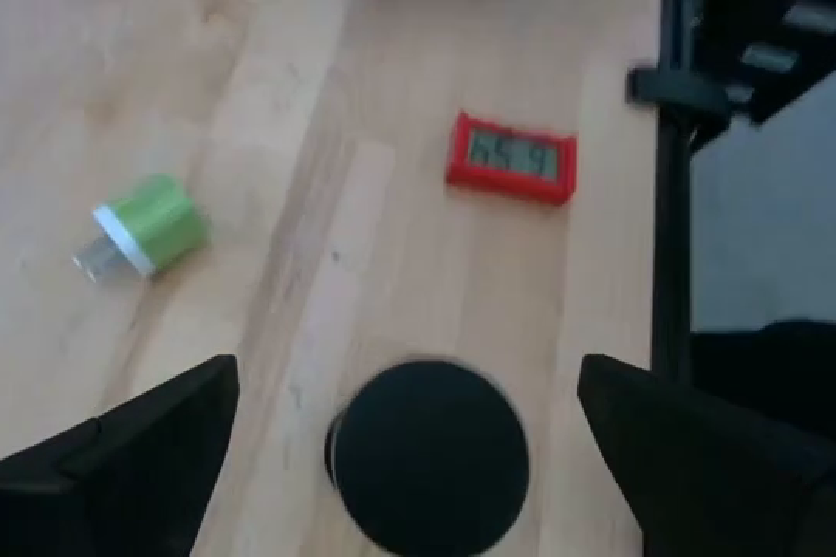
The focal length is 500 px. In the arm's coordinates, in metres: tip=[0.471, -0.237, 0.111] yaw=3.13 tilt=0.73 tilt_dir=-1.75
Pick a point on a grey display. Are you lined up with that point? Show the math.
Grey display: pixel (511, 158)
Where the gripper would land if lowered vertically: (347, 423)
Error right in the picture ≈ 0.078 m
Error up in the picture ≈ 0.123 m
Picture right, in the arm's axes = (cos(yaw), sin(yaw)) = (cos(3.13), sin(3.13)) = (-1.000, 0.012)
Picture up, in the arm's axes = (-sin(yaw), cos(yaw)) = (-0.012, -1.000)
Move = error right · picture right + error up · picture up = 0.078 · (-1.000, 0.012) + 0.123 · (-0.012, -1.000) = (-0.079, -0.122) m
Goal = tip + move = (0.471, -0.237) + (-0.079, -0.122) = (0.392, -0.359) m
Length of the move = √((-0.079)² + (-0.122)²) = 0.145 m
Lined up (within 0.02 m)? 0.145 ≥ 0.02, so no
